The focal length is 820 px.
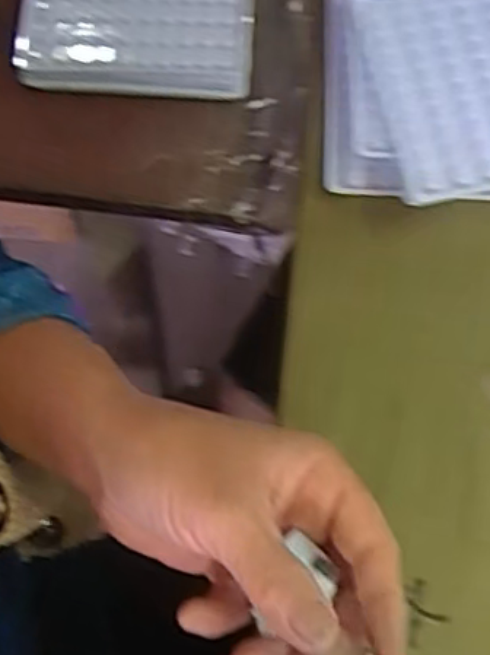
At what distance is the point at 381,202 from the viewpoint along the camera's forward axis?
442mm

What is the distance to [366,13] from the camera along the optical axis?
18.07 inches

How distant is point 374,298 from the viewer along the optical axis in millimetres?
414

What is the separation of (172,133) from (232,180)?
47mm

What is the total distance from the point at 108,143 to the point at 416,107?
0.604 ft

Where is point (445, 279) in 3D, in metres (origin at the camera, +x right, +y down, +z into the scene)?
(0.102, -0.023, 0.426)

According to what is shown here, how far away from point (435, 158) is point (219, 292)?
86.9cm

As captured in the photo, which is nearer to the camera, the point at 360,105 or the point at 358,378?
the point at 358,378

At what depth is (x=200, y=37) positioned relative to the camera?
1.663ft

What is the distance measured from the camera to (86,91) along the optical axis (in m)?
0.51

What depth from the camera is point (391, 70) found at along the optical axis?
44.4 cm

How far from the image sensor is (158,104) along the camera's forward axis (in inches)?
20.36

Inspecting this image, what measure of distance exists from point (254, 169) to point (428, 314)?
0.14m

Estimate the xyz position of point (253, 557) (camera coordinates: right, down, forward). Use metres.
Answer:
(0.003, 0.077, 0.267)

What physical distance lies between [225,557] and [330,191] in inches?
9.05

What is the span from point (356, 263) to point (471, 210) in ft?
0.24

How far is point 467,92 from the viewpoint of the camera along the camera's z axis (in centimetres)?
44.1

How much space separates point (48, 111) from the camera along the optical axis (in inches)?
20.57

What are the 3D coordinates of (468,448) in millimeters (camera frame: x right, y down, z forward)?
(108, 59, 392)
